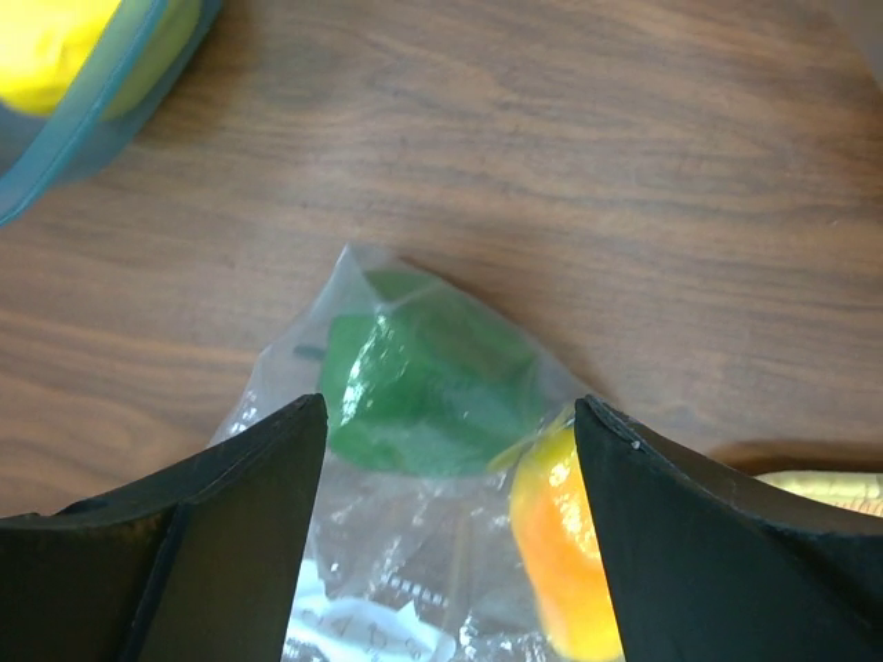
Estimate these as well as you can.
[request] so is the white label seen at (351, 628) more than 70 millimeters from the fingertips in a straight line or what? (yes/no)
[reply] Yes.
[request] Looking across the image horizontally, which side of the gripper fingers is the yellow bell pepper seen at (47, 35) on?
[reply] Left.
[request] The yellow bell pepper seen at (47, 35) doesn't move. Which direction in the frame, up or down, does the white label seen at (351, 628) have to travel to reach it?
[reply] Up.
